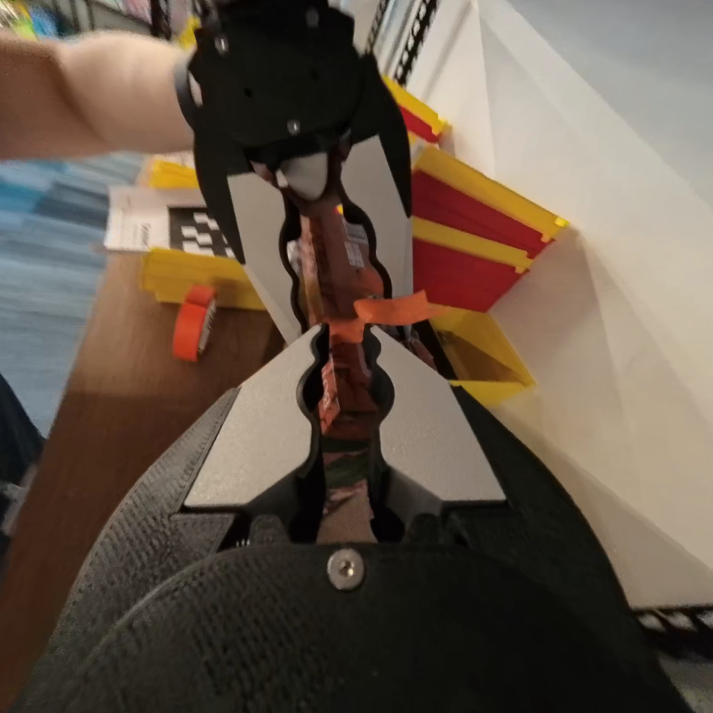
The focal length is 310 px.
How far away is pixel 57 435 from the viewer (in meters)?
0.300

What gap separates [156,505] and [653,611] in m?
0.552

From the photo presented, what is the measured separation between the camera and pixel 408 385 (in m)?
0.096

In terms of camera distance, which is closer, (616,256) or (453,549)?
(453,549)

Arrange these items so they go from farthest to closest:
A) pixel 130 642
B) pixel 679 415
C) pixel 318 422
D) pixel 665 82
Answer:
pixel 665 82 → pixel 679 415 → pixel 318 422 → pixel 130 642

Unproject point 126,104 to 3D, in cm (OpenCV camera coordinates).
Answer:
(-19.9, -21.8, 26.4)

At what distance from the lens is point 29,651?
0.217m

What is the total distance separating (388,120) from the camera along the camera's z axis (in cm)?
14.6

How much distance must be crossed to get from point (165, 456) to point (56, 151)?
1.355 feet

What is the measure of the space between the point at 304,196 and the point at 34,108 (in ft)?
0.992

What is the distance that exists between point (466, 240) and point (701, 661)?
517mm

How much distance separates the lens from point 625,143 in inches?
17.04

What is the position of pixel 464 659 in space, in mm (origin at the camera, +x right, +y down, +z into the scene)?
(14, 40, 42)

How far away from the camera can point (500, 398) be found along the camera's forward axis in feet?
1.795

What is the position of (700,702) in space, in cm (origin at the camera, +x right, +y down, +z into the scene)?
(36.1, 36.3, 33.5)

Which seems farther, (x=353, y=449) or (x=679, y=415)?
(x=679, y=415)

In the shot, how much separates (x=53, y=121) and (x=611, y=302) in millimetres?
669

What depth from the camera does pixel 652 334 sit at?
1.292 ft

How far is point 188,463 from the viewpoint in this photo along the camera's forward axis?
0.235 feet

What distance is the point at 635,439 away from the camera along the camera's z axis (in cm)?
39.9

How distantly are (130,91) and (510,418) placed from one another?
645mm

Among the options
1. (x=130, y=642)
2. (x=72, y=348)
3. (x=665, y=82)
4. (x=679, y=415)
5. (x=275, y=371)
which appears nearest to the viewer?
(x=130, y=642)

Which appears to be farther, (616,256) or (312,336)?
(616,256)
